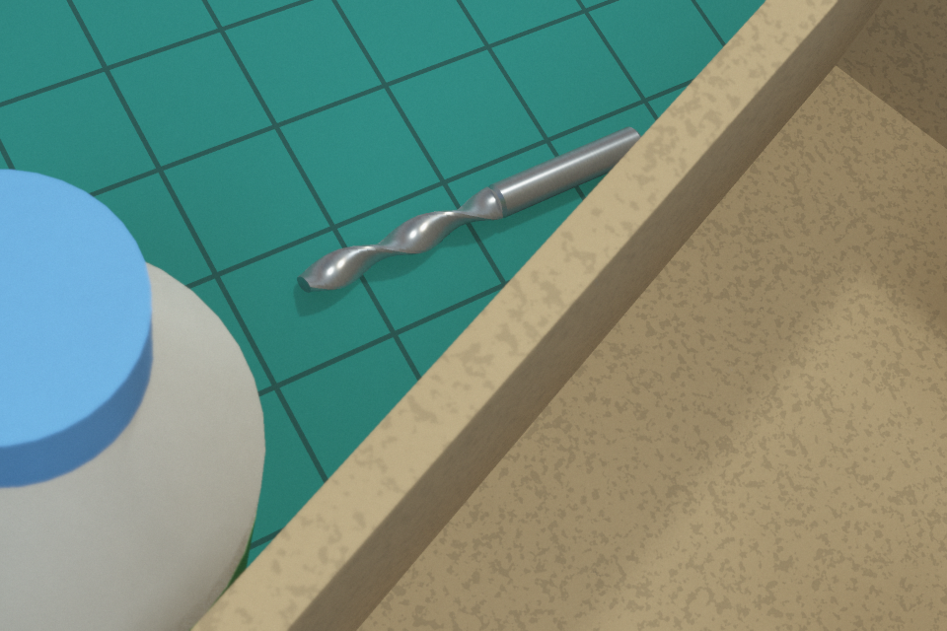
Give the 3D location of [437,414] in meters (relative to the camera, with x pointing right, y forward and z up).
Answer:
(-0.004, 0.164, -0.011)

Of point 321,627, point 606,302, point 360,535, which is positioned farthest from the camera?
point 606,302

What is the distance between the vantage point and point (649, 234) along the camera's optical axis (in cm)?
20.4

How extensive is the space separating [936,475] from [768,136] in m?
0.081

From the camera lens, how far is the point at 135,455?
15.7cm

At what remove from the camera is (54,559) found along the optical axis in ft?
0.516

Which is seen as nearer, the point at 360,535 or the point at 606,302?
the point at 360,535

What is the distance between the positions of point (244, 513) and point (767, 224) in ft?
0.594

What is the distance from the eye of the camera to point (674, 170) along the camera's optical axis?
0.184 m

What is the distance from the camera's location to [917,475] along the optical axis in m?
0.305

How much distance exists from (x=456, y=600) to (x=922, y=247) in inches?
5.49

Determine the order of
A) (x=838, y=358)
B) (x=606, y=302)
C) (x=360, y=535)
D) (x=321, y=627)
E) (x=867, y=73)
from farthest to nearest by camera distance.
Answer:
(x=867, y=73) → (x=838, y=358) → (x=606, y=302) → (x=321, y=627) → (x=360, y=535)

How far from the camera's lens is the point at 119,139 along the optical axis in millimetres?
306

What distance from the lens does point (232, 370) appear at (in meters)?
0.181

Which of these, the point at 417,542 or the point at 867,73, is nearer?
the point at 417,542

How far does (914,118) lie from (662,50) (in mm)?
63

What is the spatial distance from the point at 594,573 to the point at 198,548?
12.7cm

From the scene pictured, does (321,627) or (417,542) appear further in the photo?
(417,542)

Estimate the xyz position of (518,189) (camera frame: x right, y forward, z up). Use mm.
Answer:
(10, 310, 27)

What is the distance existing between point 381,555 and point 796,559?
0.129 m

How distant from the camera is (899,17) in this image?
0.325 metres

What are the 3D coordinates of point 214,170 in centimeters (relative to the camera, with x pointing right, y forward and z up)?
(-5.6, 30.7, 3.1)

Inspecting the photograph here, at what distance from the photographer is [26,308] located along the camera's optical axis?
141 mm
